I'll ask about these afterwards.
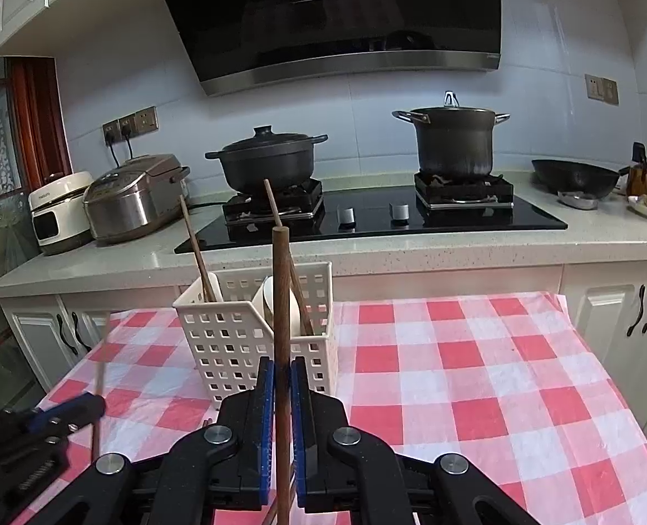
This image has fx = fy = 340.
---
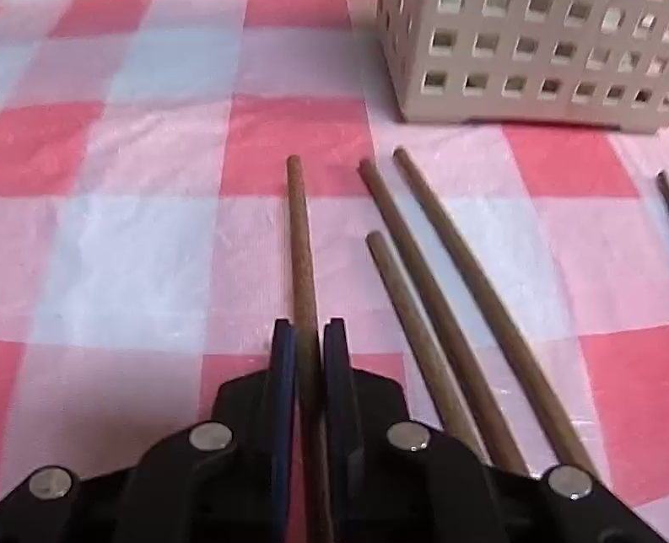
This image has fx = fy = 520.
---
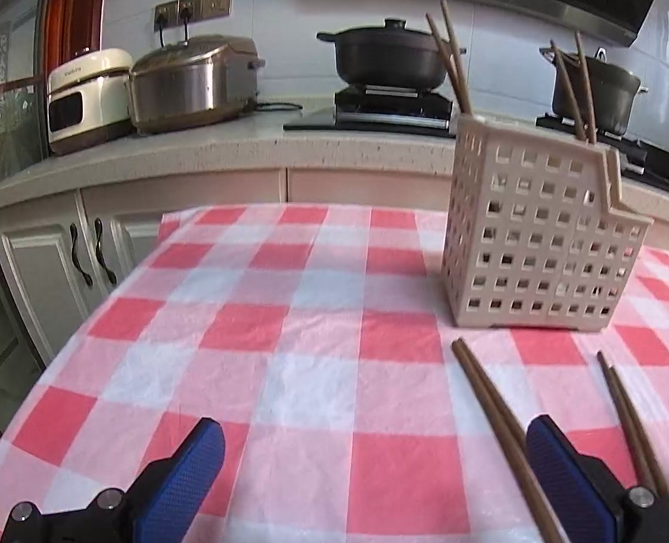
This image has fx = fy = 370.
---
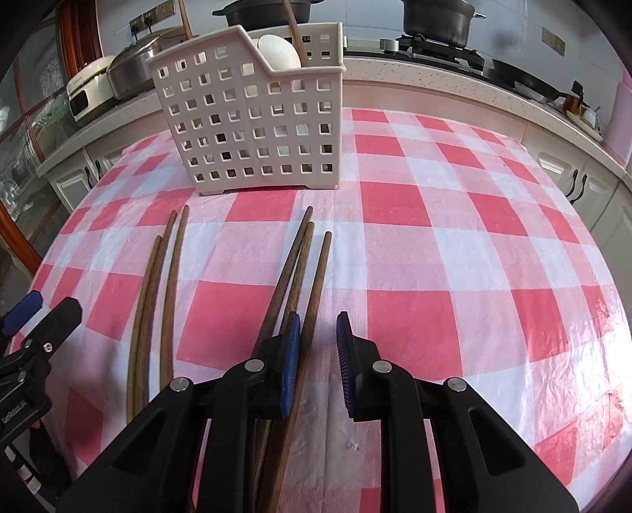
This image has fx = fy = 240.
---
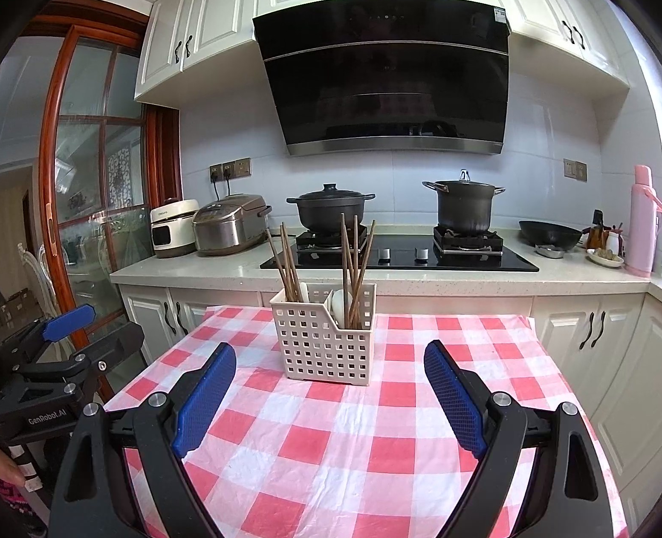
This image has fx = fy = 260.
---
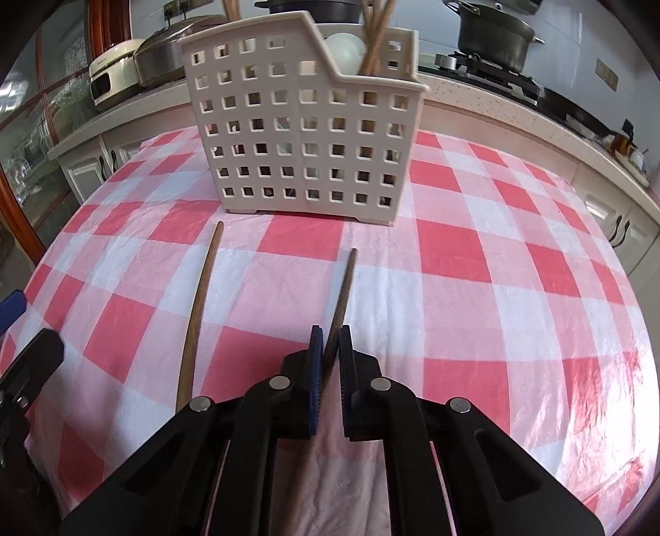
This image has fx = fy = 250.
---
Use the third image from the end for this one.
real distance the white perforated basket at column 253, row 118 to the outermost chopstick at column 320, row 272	0.124m
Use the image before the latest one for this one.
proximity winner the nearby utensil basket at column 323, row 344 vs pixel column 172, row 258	the nearby utensil basket at column 323, row 344
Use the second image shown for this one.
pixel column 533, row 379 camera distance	0.140m
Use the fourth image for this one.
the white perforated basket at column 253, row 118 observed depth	0.155m
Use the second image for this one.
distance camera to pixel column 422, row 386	0.141m
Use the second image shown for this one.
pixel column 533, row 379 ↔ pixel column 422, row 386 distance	0.033m
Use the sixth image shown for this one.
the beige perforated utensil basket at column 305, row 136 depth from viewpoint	0.139m
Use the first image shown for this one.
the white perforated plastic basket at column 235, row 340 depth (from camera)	0.316m
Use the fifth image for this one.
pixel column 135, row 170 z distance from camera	1.116m
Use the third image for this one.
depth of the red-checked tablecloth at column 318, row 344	0.244m
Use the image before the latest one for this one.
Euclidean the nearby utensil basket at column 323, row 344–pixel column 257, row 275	0.374m
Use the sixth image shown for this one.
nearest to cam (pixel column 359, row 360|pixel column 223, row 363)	pixel column 359, row 360
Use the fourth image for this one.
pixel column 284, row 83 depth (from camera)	0.132m
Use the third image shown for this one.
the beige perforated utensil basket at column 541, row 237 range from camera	0.215m
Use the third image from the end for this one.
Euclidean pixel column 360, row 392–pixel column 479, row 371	0.093m
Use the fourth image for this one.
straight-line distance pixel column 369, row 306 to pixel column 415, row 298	0.030m
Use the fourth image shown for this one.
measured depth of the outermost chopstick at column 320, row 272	0.155m
